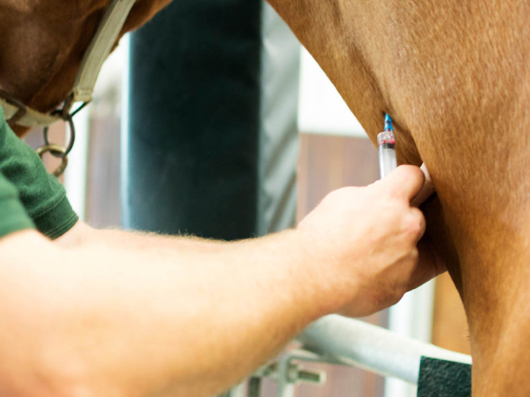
Please compare the dark green padded post and the syringe and say which is nearer to the camera.
Answer: the syringe
In the real world, how wide is the metal pipe? Use centimetres. Roughly is fine.
Answer: approx. 5 centimetres
Determine the physical width of the black clip on halter. Use centimetres. Roughly is fine.
Answer: approx. 4 centimetres
